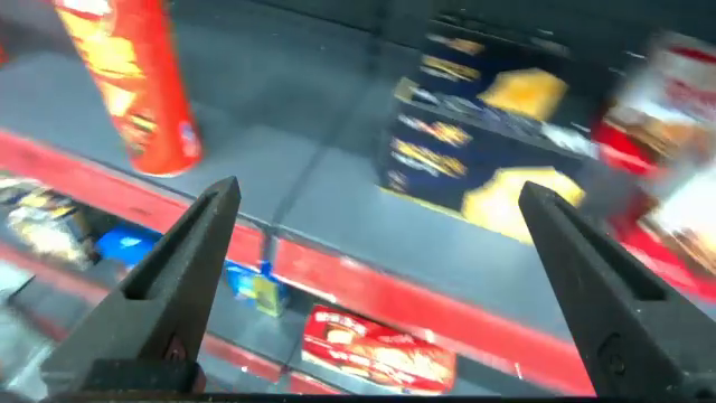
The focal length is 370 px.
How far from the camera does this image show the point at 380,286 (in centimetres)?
30.6

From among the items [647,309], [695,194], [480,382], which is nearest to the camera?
[647,309]

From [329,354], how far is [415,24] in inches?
19.03

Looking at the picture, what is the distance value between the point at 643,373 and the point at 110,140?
43.5cm

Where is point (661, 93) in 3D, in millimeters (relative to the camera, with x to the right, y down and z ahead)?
(305, -107, 362)

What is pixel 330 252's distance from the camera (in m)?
0.31

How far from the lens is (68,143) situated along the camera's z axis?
35.6 centimetres

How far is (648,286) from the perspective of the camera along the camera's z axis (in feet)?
0.26

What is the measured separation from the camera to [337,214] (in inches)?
13.36

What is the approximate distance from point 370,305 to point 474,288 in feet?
0.29

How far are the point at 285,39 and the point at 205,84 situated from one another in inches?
5.56

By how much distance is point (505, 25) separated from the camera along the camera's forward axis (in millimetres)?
410

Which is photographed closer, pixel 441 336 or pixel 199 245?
pixel 199 245

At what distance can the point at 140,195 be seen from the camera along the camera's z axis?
339 millimetres

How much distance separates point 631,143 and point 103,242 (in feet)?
2.50

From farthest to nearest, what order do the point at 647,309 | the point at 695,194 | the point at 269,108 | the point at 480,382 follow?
1. the point at 480,382
2. the point at 269,108
3. the point at 695,194
4. the point at 647,309

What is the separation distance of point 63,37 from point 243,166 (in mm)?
332

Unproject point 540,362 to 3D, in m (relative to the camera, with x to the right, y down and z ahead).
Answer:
(0.147, 0.129, 0.290)

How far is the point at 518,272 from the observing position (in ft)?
1.04

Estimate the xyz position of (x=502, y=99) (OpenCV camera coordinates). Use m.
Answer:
(0.168, -0.116, 0.419)

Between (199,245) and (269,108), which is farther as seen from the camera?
(269,108)

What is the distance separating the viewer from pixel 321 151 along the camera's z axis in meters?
0.39

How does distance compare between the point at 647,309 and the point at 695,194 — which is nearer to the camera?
the point at 647,309
